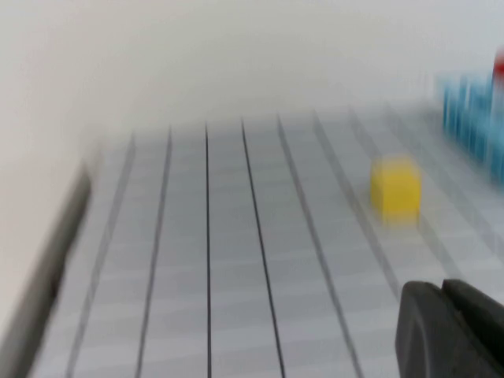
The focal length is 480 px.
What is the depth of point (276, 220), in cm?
47.0
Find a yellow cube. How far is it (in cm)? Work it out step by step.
Location: (395, 187)
Endpoints: (370, 190), (421, 190)
Span in the image = 421 − 370 = 51 px
True span ≈ 4.7 cm
Depth = focal length × true span / span in the image = 480 × 4.7 / 51 = 44.2 cm
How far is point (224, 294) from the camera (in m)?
0.39
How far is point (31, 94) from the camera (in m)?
0.63
